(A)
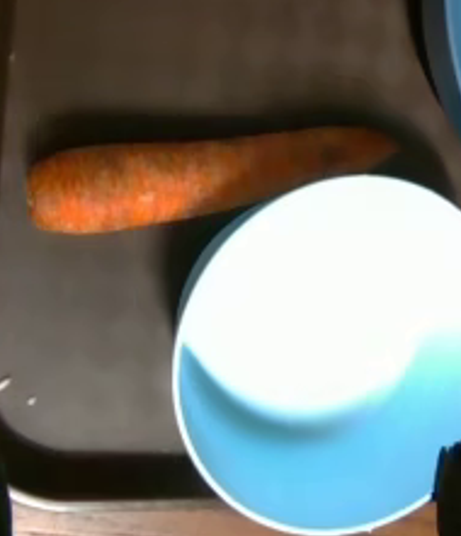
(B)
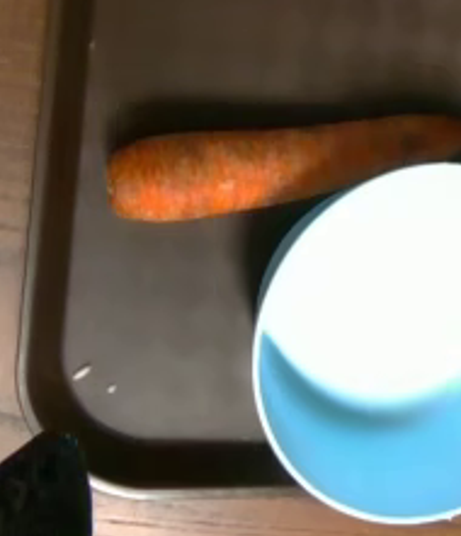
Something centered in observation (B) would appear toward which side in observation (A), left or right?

Left.

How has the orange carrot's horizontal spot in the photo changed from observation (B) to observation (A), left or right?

Left.

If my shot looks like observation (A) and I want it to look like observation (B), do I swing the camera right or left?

Left.

